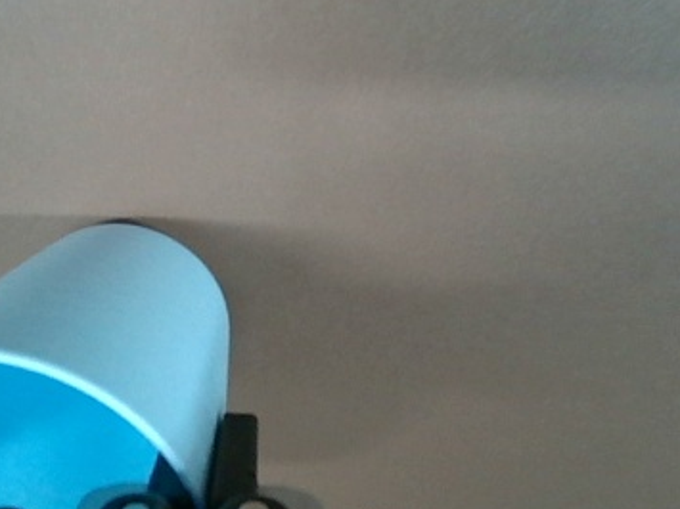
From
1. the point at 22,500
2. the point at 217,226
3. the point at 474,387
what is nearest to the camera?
the point at 22,500

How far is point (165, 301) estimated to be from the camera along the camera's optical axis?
0.167 metres

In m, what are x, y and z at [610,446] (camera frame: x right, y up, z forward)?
(0.082, -0.059, 0.241)

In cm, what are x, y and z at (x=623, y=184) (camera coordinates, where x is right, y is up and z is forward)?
(7.5, 1.9, 20.6)

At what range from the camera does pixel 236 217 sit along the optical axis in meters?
0.201

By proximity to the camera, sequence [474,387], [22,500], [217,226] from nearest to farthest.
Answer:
[22,500], [217,226], [474,387]

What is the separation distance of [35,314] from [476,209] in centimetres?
12.0

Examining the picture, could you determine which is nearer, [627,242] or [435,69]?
[435,69]

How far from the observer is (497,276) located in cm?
21.4

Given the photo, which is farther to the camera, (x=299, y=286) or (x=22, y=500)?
(x=299, y=286)

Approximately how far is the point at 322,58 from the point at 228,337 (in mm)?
81

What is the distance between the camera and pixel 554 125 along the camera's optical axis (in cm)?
19.8

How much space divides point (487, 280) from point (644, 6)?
0.081 metres

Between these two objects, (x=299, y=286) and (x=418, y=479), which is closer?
(x=299, y=286)

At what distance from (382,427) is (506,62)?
11.3 cm

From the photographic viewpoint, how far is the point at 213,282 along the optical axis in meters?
0.204

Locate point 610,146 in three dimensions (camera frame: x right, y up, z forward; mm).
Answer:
(70, 29, 202)

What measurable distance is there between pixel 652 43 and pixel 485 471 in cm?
13.5

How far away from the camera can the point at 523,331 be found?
0.222m

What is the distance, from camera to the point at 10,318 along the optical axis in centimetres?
13.1

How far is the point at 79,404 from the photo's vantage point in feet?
0.672

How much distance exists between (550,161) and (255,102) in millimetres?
79

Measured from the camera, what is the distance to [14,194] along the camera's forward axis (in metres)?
0.193
